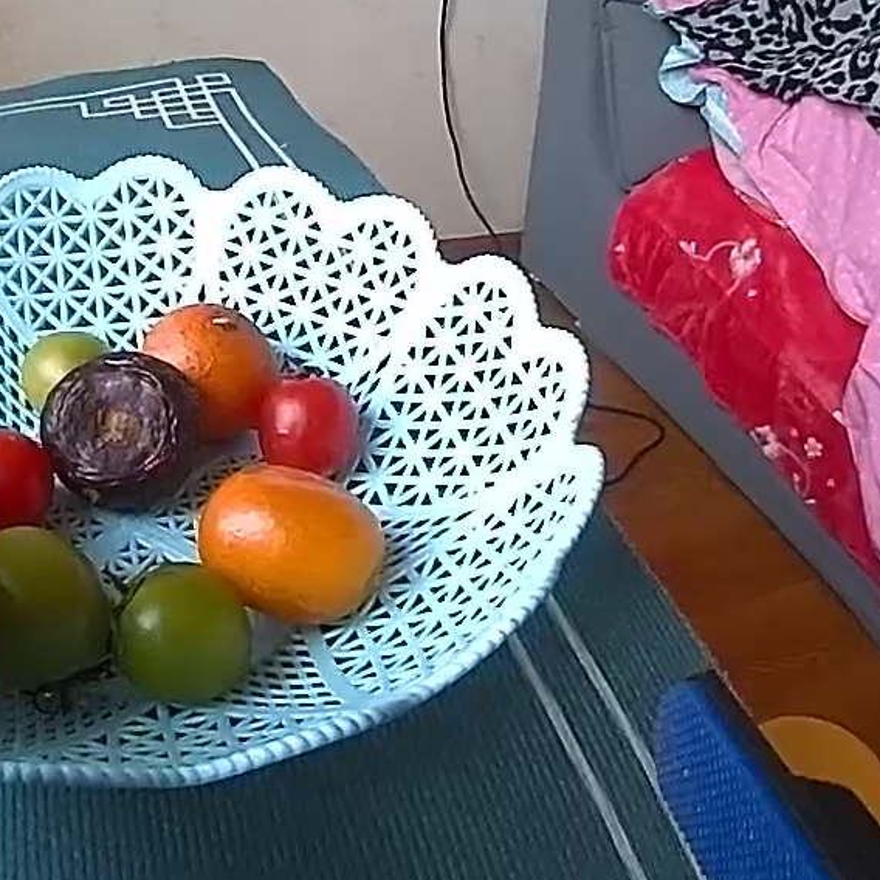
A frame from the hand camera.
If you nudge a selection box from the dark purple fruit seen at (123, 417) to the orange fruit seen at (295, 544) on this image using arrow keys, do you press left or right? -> right
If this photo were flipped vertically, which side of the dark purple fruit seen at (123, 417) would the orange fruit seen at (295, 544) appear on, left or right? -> right
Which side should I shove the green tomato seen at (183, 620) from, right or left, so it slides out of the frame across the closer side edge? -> right
